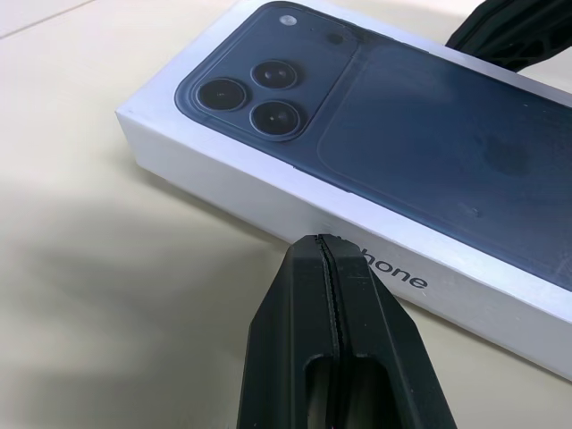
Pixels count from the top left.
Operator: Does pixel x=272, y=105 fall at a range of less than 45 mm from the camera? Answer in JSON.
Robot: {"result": false}
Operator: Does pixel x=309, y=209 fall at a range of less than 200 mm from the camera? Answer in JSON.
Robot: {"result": true}
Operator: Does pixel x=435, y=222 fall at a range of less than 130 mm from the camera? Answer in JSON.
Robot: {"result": true}
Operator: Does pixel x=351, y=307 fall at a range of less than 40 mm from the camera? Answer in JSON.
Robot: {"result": false}
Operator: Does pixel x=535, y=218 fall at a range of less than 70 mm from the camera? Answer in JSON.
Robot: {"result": false}
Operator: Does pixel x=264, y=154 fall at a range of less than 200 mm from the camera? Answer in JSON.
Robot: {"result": true}
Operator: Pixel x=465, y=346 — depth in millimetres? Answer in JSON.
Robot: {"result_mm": 110}
